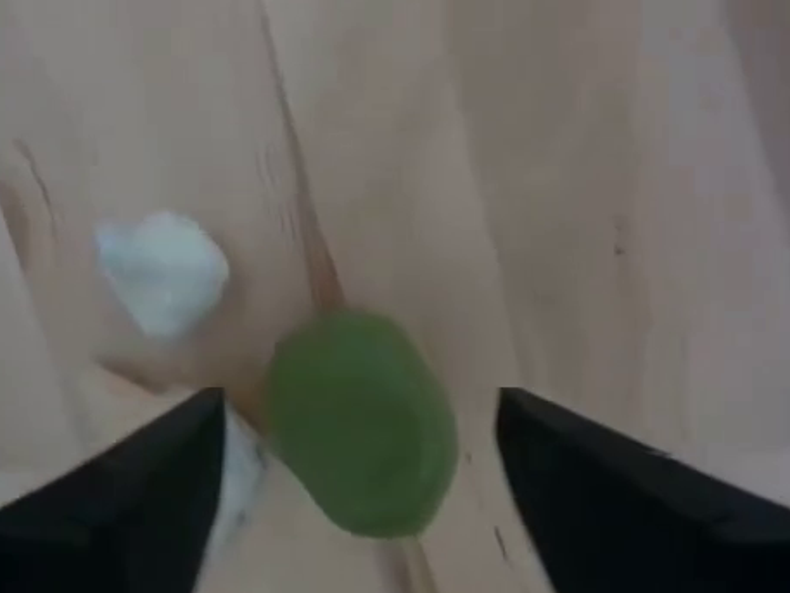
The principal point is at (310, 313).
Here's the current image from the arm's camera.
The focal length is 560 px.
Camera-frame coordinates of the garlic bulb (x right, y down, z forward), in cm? -3.9, -1.2, 14.5
